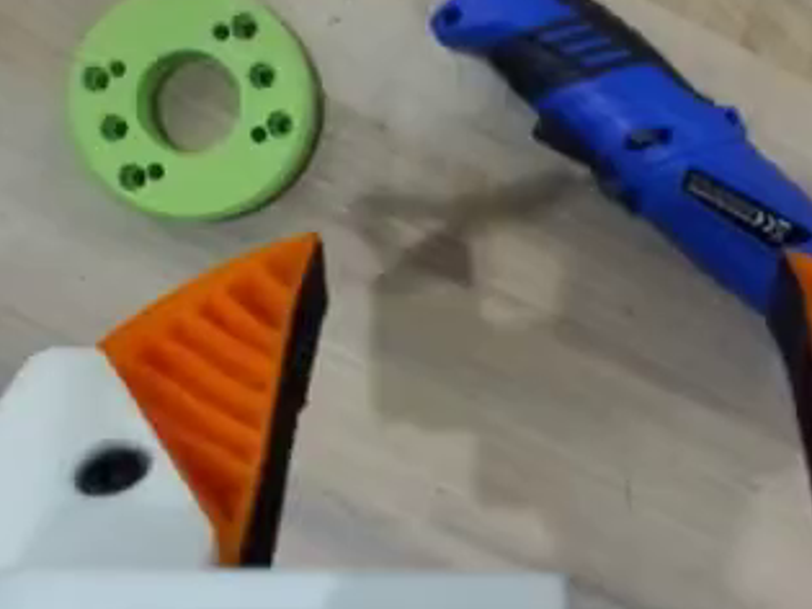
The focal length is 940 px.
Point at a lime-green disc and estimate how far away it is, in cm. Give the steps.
Pixel: (194, 104)
Edges: (106, 14), (281, 190)
Size in pixels = √((281 - 106)² + (190 - 14)²) = 248 px
Actual size ≈ 7.9 cm
Distance = focal length × actual size / size in pixels = 940 × 7.9 / 248 = 29.9 cm
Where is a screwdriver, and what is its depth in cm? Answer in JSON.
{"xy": [645, 145], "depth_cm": 29.7}
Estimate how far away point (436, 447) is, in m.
0.355
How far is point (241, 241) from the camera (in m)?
0.337
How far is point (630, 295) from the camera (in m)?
0.352
